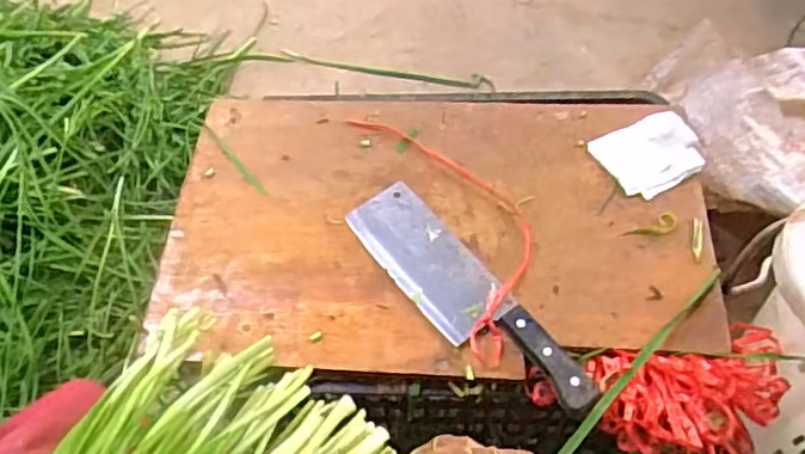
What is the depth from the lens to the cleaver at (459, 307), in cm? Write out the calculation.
Opposite edges: (371, 197), (579, 415)
Real size parallel to the image plane ≈ 26.5 cm
Size in the image = √((579 − 371)² + (415 − 197)²) = 301 px
Focal length ≈ 680 px
Distance from the camera = focal length × real size ÷ size in the image = 680 × 26.5 ÷ 301 = 59.9 cm
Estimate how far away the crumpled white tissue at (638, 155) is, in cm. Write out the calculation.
Opposite edges: (609, 174), (696, 135)
Real size parallel to the image plane ≈ 9.4 cm
Size in the image = √((696 − 609)² + (174 − 135)²) = 95 px
Distance from the camera = focal length × real size ÷ size in the image = 680 × 9.4 ÷ 95 = 67.3 cm
